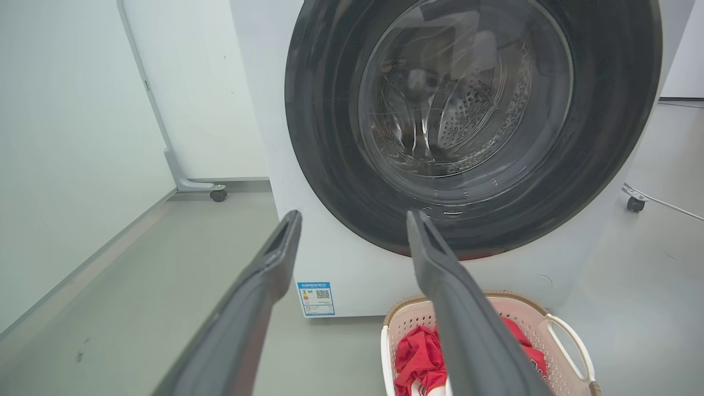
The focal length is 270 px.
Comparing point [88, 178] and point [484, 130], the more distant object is point [88, 178].
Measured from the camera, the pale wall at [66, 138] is 592 mm away.
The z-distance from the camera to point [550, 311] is 644 mm.
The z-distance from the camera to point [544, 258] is 519 mm.
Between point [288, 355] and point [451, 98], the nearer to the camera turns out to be point [451, 98].
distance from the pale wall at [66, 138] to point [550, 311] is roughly 1245 mm
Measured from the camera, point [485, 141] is 429 mm away.
